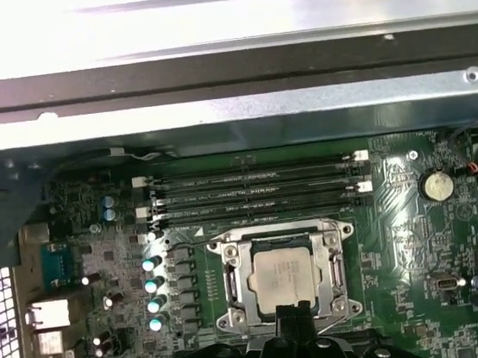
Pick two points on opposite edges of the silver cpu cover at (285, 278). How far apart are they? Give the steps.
Real size: about 8.2 cm
Opposite edges: (225, 285), (344, 272)
Apparent size = sqrt((344 - 225)^2 + (285 - 272)^2) = 120 px
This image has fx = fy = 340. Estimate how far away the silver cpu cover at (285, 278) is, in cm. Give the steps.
Depth = focal length * real size / apparent size = 340 * 8.2 / 120 = 23.2 cm
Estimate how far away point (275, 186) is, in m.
0.239
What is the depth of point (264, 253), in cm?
23.2
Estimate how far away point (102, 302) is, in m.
0.240
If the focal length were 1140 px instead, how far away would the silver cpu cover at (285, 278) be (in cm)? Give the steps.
Depth = focal length * real size / apparent size = 1140 * 8.2 / 120 = 77.9 cm
